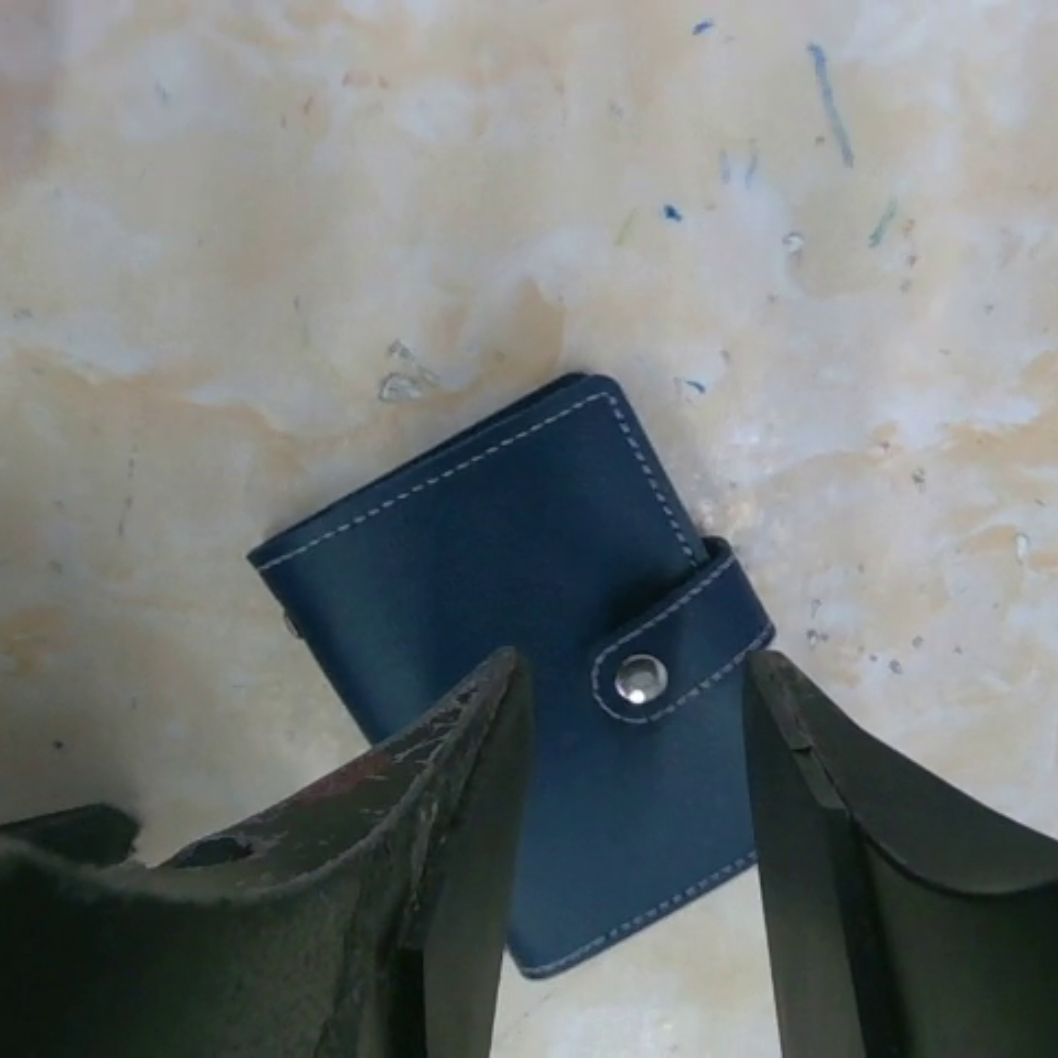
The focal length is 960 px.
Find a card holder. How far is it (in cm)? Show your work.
Pixel: (519, 545)
Opposite edges: (423, 455), (712, 887)
Span in the image = sqrt((712 - 423)^2 + (887 - 455)^2) = 520 px
Physical span: about 10.5 cm
Depth = focal length * physical span / span in the image = 960 * 10.5 / 520 = 19.4 cm
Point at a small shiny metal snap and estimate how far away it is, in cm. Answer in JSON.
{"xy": [642, 671], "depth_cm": 18.0}
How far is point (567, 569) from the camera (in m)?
0.181
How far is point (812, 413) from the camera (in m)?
0.202
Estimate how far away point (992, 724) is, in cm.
22.2
